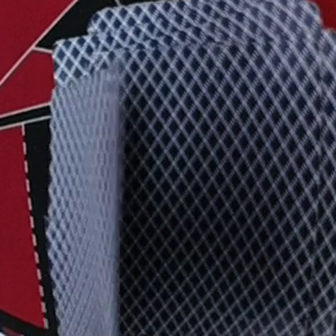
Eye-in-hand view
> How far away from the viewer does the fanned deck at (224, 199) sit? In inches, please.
about 4.3 in
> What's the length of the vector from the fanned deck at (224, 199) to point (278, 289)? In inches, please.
about 1.0 in
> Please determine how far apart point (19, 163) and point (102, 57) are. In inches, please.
about 3.0 in
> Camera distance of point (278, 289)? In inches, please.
about 4.1 in
